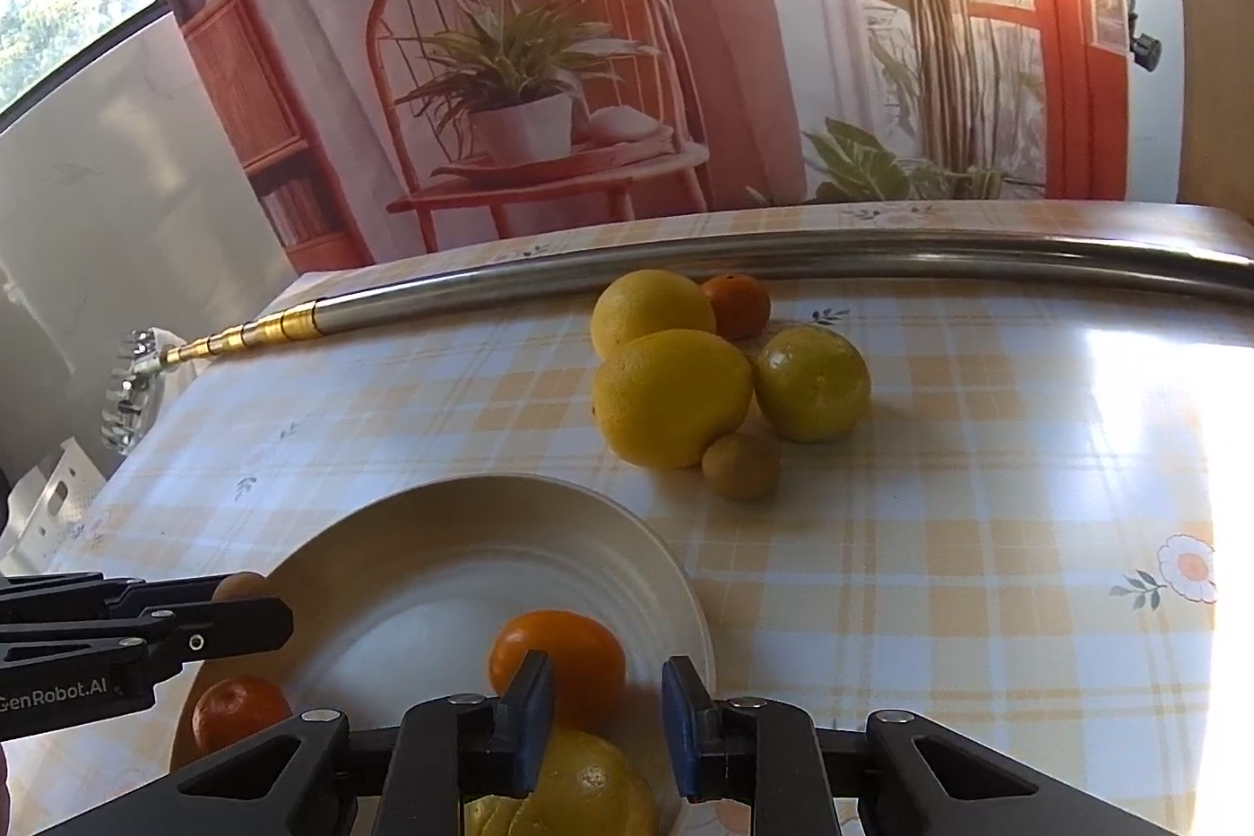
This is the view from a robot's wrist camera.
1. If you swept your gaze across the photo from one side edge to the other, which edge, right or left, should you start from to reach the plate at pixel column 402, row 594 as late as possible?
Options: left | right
right
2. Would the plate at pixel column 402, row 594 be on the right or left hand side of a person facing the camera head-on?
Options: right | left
right
